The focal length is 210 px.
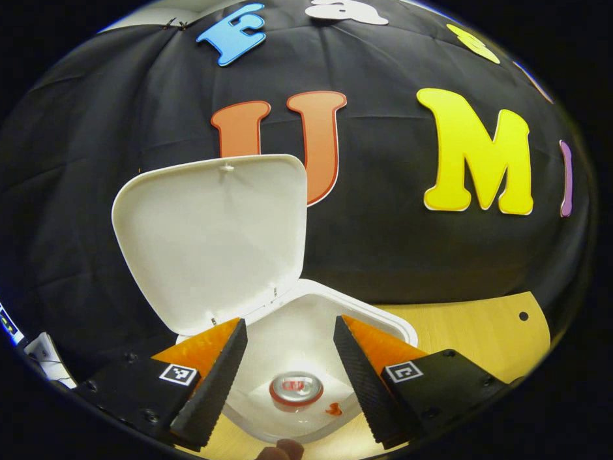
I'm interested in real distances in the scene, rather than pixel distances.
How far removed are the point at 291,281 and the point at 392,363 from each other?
0.189 m

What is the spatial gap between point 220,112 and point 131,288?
62.5cm

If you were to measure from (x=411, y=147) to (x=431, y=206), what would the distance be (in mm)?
133

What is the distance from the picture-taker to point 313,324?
0.854 ft

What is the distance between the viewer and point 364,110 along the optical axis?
1.075 ft

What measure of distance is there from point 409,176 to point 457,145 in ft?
0.445

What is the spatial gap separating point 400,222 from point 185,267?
37.3 centimetres

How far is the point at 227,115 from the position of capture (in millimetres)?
385

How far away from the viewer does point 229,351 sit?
0.090 meters

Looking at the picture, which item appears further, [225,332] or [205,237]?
[205,237]

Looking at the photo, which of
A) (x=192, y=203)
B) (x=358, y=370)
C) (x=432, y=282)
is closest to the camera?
(x=358, y=370)

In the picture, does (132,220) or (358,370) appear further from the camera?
(132,220)

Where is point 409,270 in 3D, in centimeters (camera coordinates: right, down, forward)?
(23.3, 10.1, 42.2)

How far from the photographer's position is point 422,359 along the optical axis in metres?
0.066

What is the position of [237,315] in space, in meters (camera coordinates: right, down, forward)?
(-0.074, 0.106, 0.200)

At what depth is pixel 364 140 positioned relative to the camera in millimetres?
348

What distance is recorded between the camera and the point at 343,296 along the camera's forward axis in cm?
22.6

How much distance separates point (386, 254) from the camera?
416 mm

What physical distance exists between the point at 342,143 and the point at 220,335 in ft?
1.258

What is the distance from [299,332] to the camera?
265 millimetres

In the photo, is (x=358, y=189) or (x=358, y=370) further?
(x=358, y=189)

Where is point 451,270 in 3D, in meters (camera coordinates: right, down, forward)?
(0.350, 0.106, 0.403)

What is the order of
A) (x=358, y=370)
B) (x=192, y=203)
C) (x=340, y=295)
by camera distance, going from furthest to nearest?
(x=340, y=295), (x=192, y=203), (x=358, y=370)
